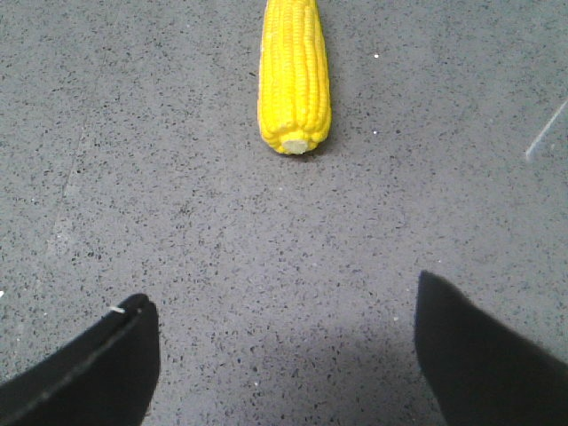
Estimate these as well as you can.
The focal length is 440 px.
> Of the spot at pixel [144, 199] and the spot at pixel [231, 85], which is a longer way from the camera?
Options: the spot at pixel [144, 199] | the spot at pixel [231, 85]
the spot at pixel [231, 85]
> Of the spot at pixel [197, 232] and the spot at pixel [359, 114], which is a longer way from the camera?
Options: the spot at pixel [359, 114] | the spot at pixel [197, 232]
the spot at pixel [359, 114]
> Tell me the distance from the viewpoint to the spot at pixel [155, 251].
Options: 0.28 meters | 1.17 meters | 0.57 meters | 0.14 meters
0.28 meters
